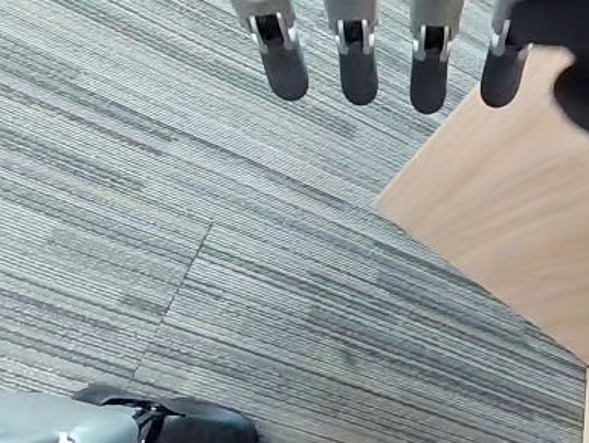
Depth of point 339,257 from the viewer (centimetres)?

49.2 cm

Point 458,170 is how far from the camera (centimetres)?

35.1 cm

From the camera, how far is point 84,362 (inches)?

17.7 in

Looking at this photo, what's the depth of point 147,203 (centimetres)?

50.0 cm

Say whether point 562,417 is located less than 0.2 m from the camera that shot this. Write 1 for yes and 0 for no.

0

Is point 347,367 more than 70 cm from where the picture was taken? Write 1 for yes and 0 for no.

0

